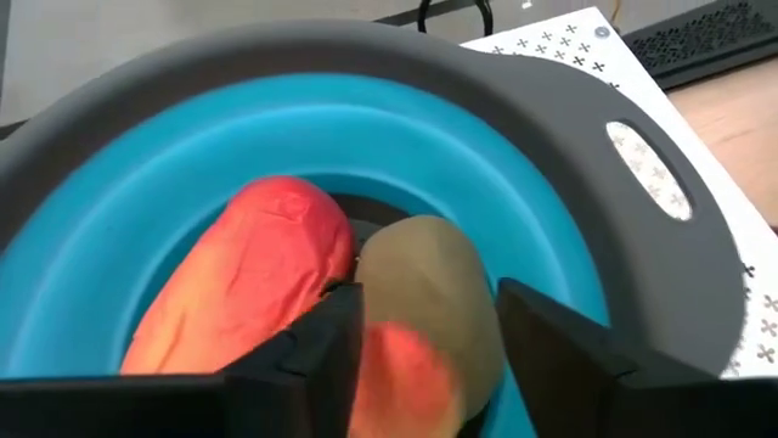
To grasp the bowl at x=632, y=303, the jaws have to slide right.
